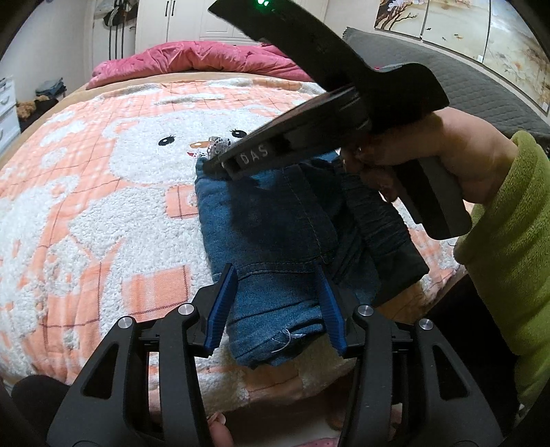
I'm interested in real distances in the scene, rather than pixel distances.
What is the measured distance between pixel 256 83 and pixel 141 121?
40.6 centimetres

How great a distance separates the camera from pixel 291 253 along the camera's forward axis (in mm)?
139

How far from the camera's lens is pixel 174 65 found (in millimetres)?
737

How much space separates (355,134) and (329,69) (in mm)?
30

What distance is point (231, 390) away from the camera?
0.106 metres

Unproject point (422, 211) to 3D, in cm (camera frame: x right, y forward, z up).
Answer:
(10.1, 11.9, 0.5)

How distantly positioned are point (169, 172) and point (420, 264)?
0.277 metres

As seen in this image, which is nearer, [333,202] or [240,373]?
[240,373]

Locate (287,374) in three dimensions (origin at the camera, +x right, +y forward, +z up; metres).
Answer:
(0.009, 0.120, -0.110)

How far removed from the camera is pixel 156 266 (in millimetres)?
141

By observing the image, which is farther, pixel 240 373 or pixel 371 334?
pixel 240 373

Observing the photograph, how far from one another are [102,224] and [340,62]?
21.8 cm

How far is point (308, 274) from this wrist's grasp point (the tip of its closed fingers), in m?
0.022

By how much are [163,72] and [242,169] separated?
3.490 feet

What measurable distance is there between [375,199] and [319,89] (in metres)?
0.664

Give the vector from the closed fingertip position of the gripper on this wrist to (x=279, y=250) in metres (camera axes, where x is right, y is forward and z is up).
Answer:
(0.004, 0.009, 0.014)

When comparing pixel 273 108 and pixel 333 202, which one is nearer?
pixel 333 202

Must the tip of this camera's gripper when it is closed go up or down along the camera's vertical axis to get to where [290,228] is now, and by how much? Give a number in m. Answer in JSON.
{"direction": "up", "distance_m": 0.028}

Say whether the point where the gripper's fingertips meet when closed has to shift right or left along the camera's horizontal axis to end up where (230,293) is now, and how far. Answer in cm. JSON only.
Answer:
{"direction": "left", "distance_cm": 2.2}

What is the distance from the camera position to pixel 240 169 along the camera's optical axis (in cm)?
10.0

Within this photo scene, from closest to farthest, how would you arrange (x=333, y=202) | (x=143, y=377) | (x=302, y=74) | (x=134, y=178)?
(x=143, y=377) < (x=333, y=202) < (x=134, y=178) < (x=302, y=74)

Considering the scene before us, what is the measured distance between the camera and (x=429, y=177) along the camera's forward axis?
4.00 inches

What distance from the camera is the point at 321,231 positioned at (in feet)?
0.490

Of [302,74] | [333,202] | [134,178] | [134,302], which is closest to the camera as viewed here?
[134,302]

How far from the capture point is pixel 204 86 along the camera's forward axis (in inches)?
19.92

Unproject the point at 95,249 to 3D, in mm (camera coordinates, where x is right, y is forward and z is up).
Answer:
(-154, 133, -26)

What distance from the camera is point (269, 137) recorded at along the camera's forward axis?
0.084 metres
